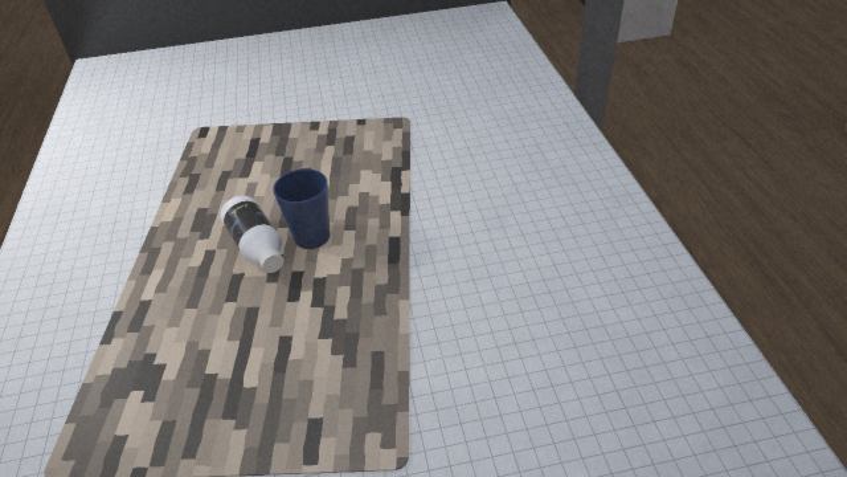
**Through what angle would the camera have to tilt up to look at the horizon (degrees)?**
43 degrees

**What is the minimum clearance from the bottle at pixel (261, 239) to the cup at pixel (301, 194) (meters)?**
0.017 m

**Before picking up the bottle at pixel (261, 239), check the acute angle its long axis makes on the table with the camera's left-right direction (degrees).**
58 degrees

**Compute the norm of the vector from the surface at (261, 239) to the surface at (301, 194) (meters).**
0.096 m

